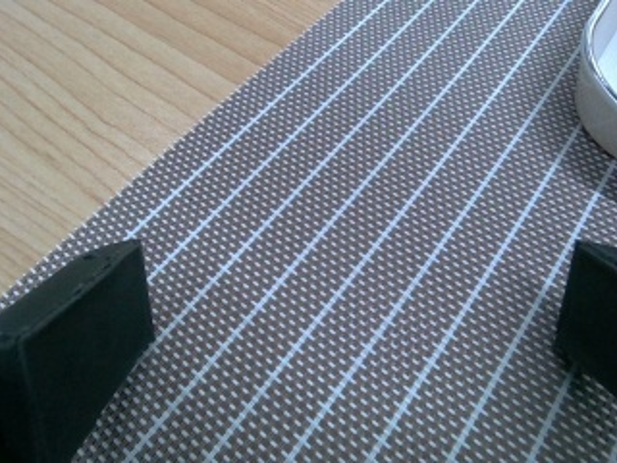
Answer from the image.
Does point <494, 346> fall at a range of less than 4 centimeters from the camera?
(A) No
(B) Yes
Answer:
A
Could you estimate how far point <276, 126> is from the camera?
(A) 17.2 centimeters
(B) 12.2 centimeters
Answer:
B
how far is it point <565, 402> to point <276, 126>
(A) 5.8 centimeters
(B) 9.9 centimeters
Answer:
B
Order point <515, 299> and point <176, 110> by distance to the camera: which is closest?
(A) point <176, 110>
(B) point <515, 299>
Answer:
B
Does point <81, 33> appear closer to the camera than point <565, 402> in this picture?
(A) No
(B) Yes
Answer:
A
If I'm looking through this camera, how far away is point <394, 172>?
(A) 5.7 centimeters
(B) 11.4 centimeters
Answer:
B
